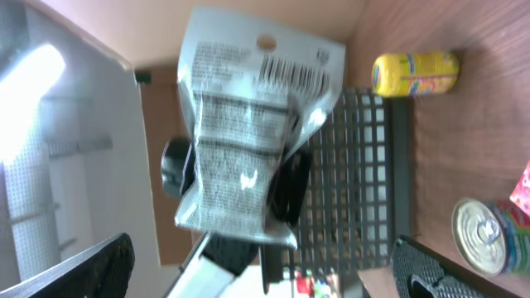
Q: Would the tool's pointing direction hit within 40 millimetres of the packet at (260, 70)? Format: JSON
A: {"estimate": false}
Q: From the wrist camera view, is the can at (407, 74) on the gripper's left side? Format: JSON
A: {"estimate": false}
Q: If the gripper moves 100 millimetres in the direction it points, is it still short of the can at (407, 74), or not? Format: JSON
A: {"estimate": true}
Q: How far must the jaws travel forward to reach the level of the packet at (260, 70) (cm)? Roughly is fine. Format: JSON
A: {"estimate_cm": 5}
